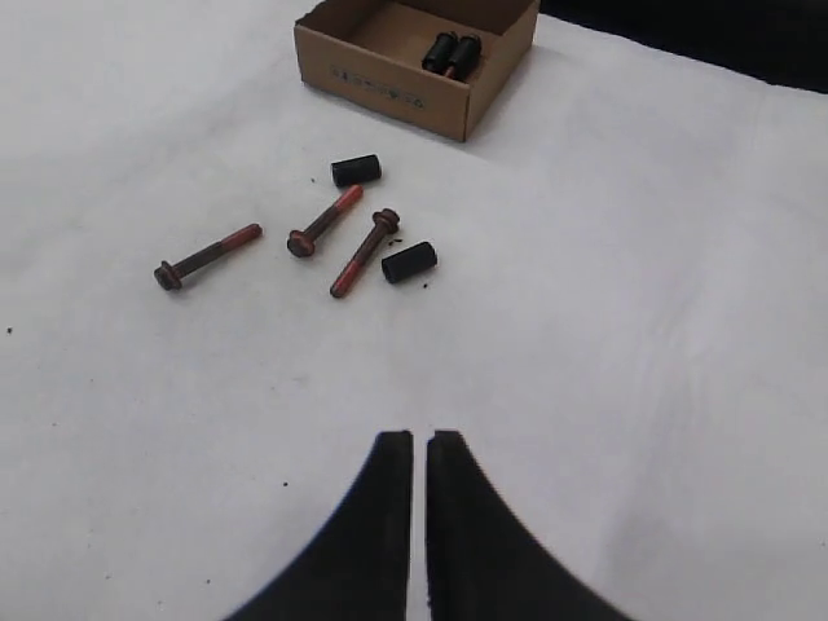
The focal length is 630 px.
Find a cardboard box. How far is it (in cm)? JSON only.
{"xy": [381, 86], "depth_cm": 49.4}
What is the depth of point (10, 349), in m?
0.388
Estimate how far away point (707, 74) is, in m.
0.555
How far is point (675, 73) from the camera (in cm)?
55.5
